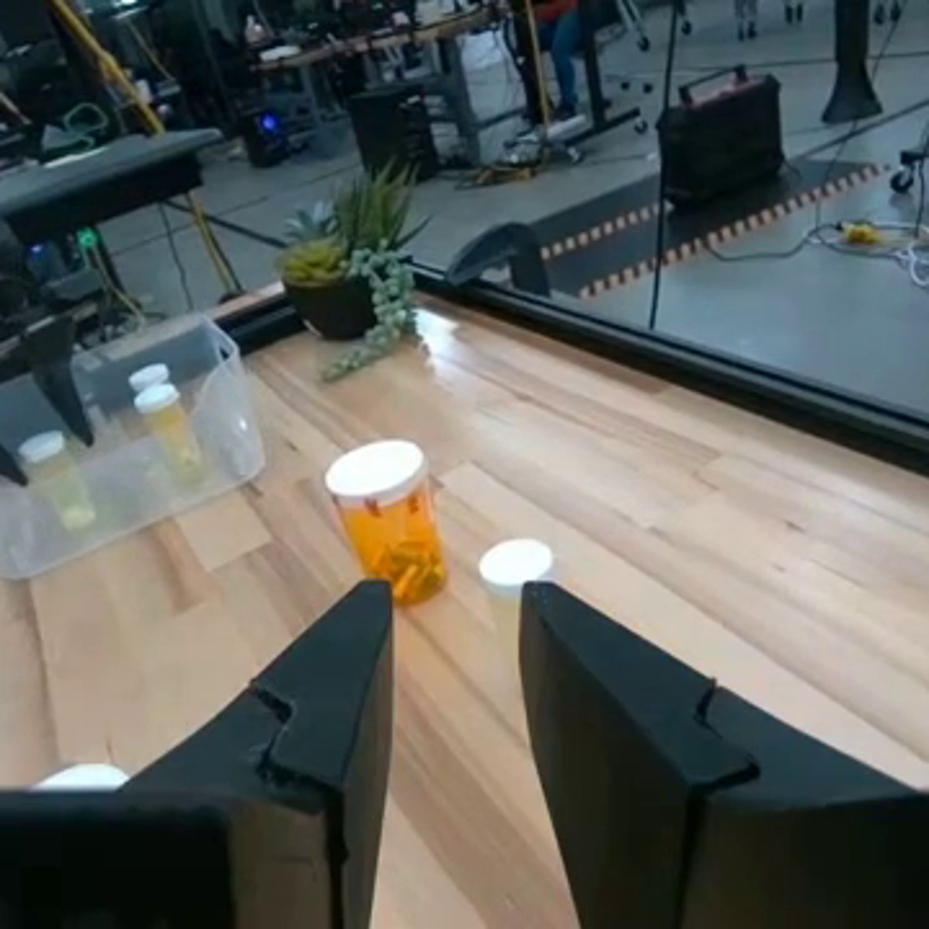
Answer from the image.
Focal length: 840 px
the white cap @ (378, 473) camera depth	37.6 cm.
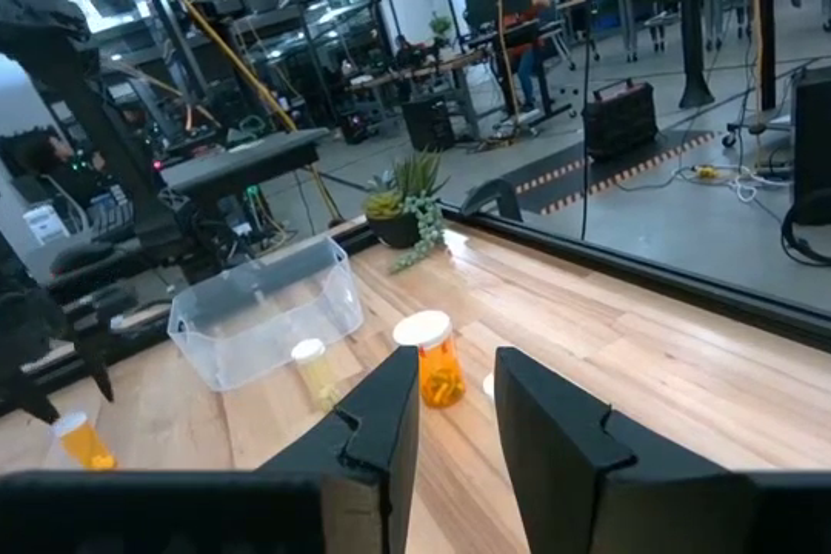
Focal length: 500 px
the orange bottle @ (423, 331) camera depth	38.5 cm.
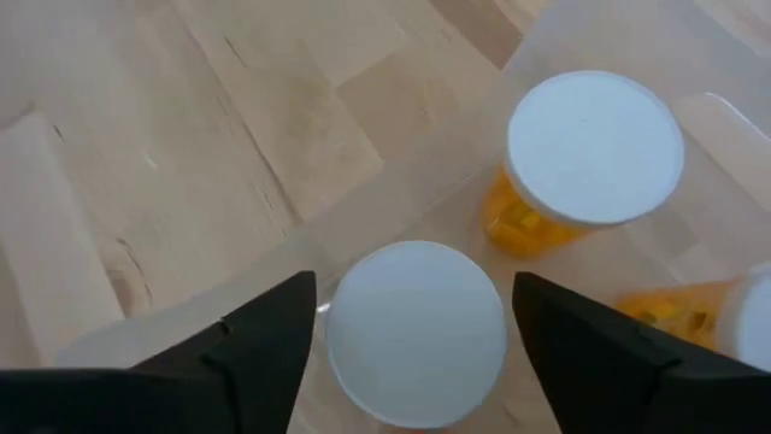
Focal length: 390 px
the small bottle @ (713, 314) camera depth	9.9 cm.
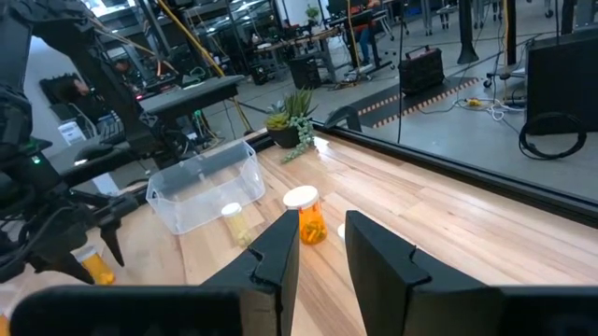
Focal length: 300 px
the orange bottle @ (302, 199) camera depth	38.3 cm.
